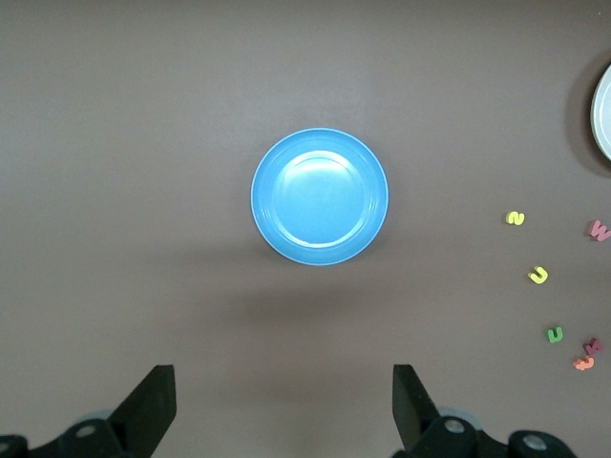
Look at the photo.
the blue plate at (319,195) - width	19.6 cm.
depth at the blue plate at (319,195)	54.7 cm.
